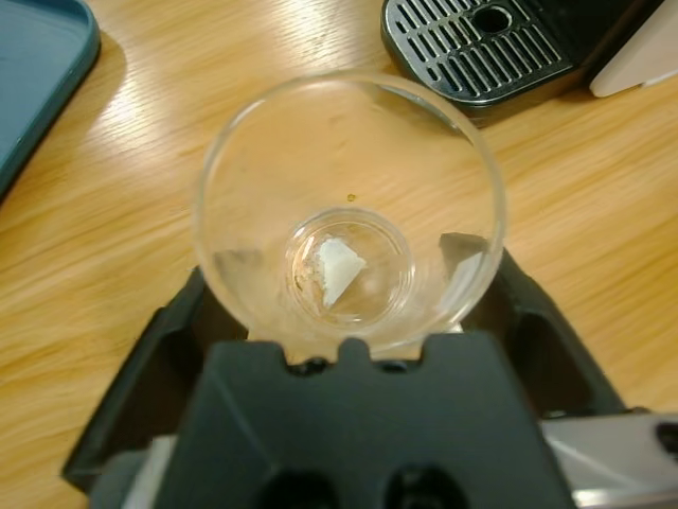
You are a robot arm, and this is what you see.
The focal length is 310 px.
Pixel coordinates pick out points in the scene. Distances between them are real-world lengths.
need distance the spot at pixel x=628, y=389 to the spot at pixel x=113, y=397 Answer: around 19.7 centimetres
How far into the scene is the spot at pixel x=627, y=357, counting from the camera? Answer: around 14.6 centimetres
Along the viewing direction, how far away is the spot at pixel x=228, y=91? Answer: around 17.3 centimetres
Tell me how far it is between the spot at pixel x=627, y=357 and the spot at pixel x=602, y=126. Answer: around 12.4 centimetres
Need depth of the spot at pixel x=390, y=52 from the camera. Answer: around 15.5 centimetres
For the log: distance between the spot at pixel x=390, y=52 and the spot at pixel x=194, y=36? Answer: around 11.6 centimetres
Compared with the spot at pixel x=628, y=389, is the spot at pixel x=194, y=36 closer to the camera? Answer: no
